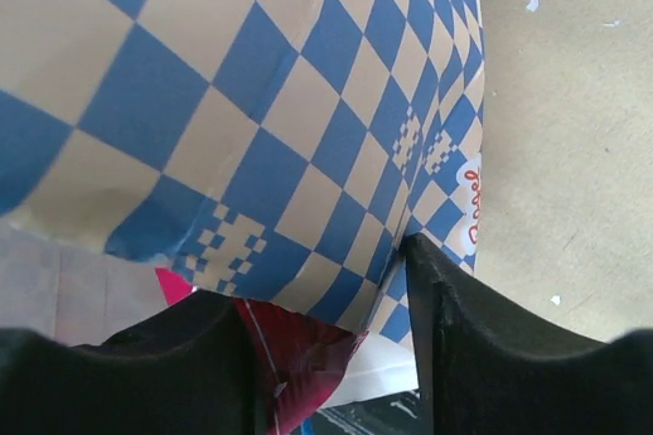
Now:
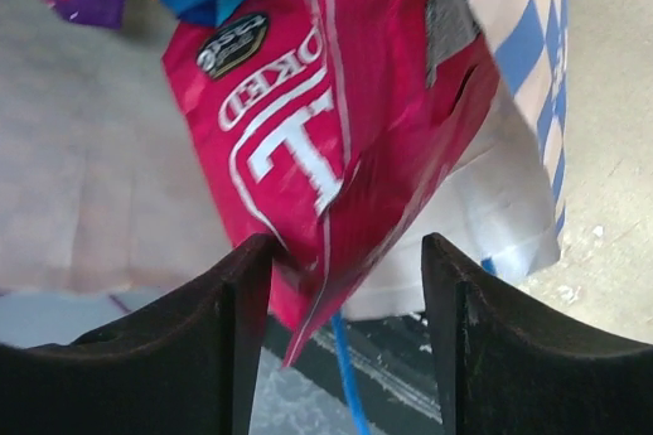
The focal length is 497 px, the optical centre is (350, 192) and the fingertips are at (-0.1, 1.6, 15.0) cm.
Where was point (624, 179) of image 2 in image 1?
[577, 252]
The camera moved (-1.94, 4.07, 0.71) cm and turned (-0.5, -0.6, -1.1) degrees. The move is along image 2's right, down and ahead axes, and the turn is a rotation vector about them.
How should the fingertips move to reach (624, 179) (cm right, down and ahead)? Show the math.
In image 1: (577, 252)
Lens distortion: small
Without the rotation = (577, 252) rotated by (0.5, 0.6, 1.1) degrees = (582, 252)
Parallax in y = 252 - 179 = 73 px
Pixels from centre = 252 - 192 = 60 px
Depth = (focal length * move down - pixels from centre * move ahead) / parallax = (497 * 4.07 - 60 * 0.71) / 73 = (2022.79 - 42.6) / 73 = 1980.19 / 73 = 27.1 cm
Right of the camera ≈ 15.2 cm
Down from the camera ≈ -0.7 cm
Offset = (right, down, depth) - fingertips = (15.2, -0.7, 27.1) - (-0.1, 1.6, 15.0) = (15.3, -2.3, 12.1) cm
Between the fingers? no
